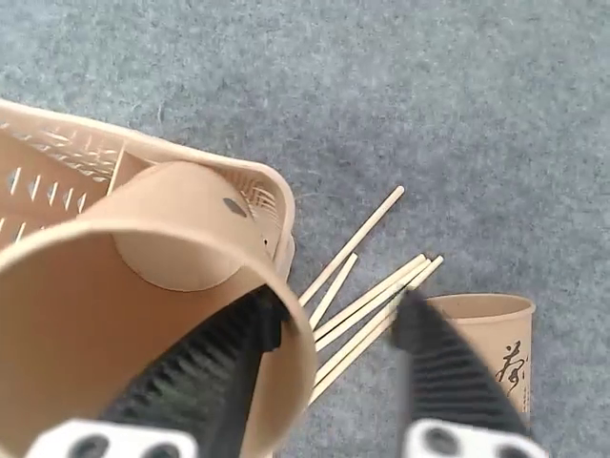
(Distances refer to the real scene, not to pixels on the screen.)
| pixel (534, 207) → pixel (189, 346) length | 29.1 cm |
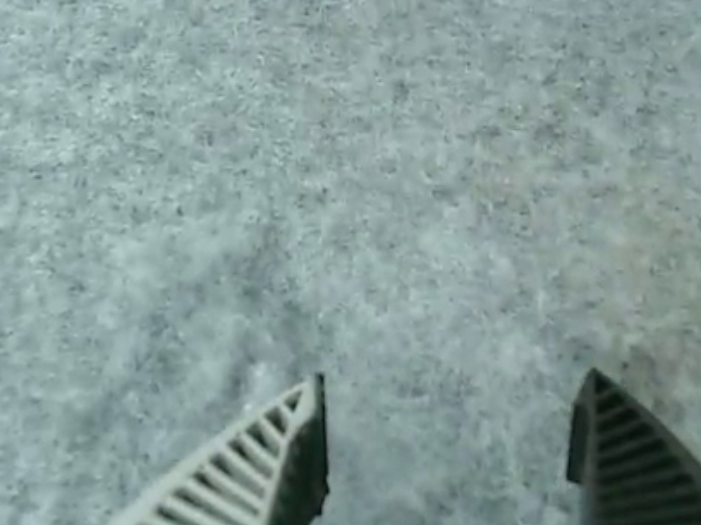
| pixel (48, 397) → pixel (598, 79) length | 17.0 cm |
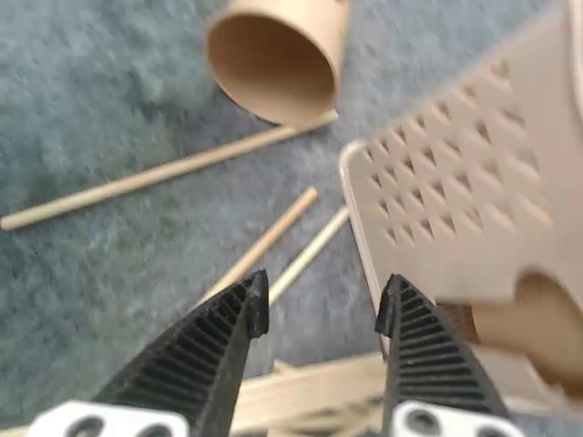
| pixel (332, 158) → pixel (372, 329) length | 11.1 cm |
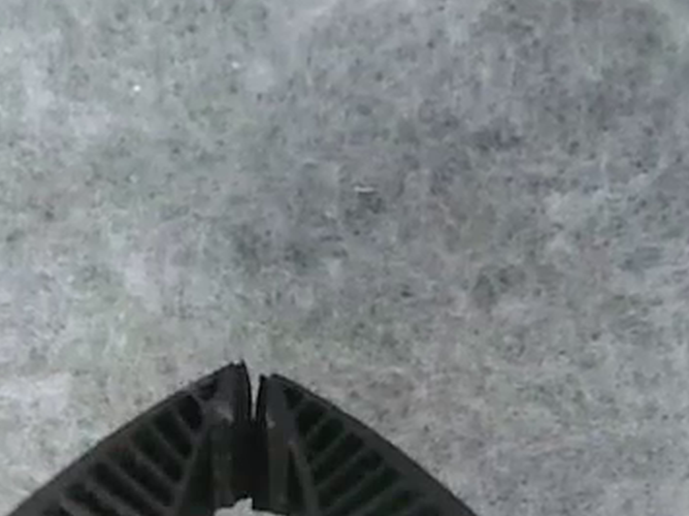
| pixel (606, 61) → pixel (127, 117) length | 7.3 cm |
